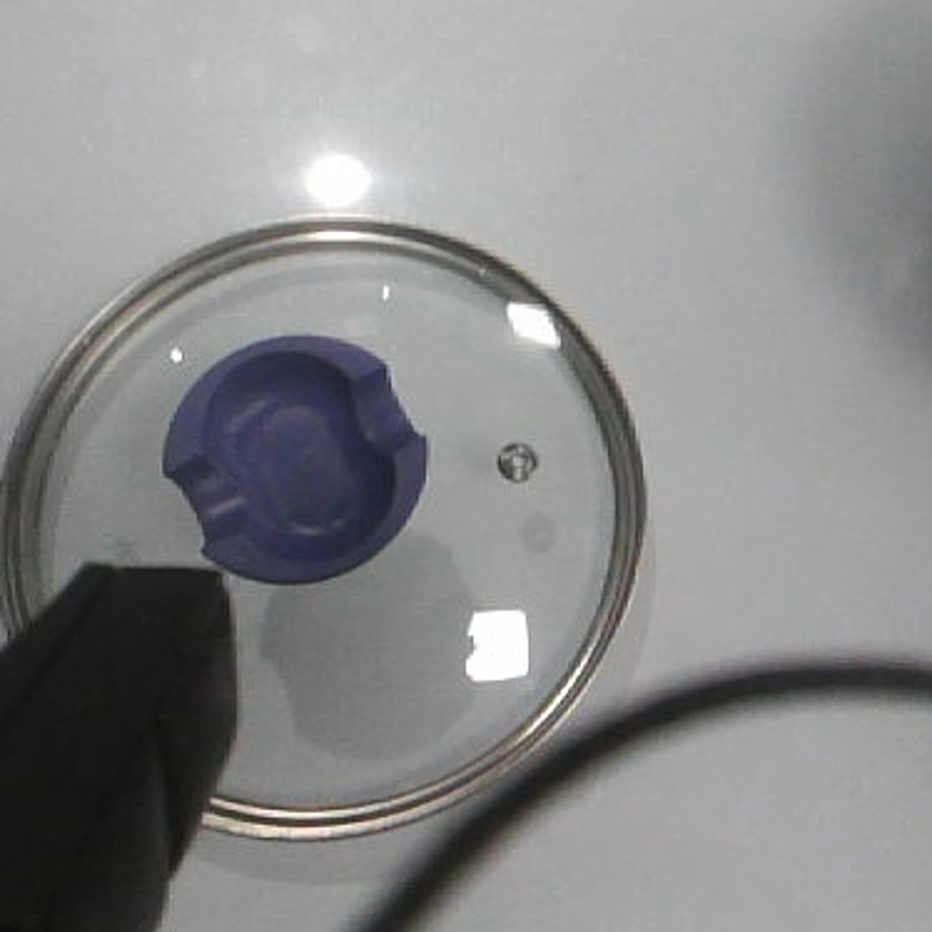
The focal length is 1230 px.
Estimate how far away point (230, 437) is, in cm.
29.3
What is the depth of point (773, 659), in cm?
33.6
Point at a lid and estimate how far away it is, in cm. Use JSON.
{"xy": [432, 584], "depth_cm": 33.8}
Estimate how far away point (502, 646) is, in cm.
33.3
